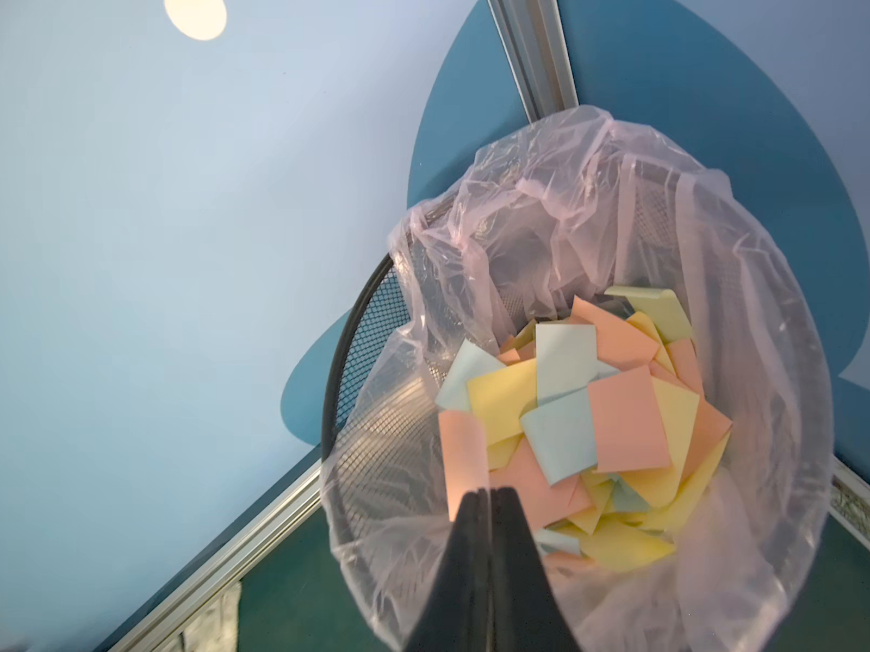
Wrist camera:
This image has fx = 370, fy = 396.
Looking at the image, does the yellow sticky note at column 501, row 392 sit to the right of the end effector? yes
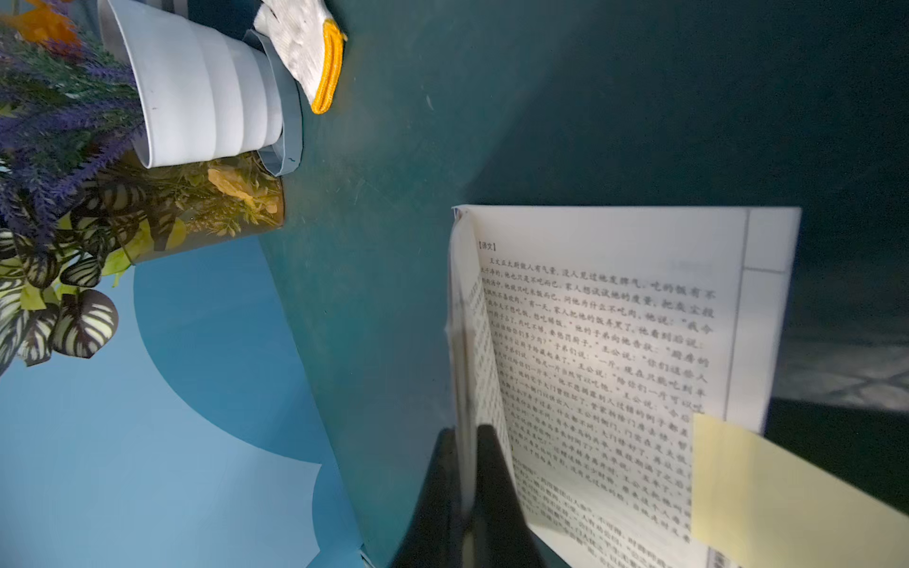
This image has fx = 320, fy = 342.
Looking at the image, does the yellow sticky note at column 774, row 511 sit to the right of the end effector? yes
